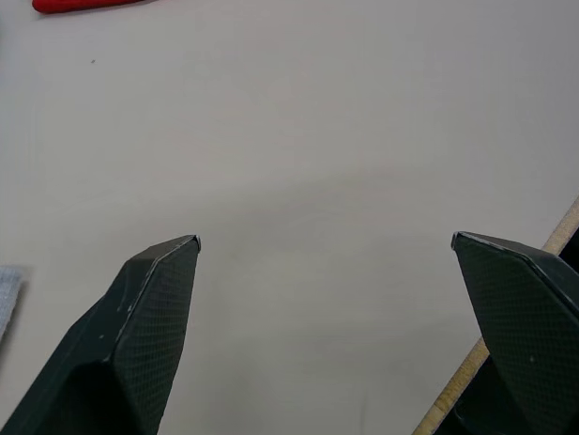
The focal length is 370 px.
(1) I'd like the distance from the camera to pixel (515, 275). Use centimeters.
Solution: 7.4cm.
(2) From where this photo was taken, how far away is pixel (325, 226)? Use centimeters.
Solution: 13.2cm.
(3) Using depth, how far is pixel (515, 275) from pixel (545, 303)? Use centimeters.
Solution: 0.9cm.
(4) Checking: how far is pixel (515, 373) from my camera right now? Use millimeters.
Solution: 72mm.
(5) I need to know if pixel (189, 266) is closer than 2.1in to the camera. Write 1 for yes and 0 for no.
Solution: 0
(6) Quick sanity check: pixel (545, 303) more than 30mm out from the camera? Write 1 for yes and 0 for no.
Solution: 1
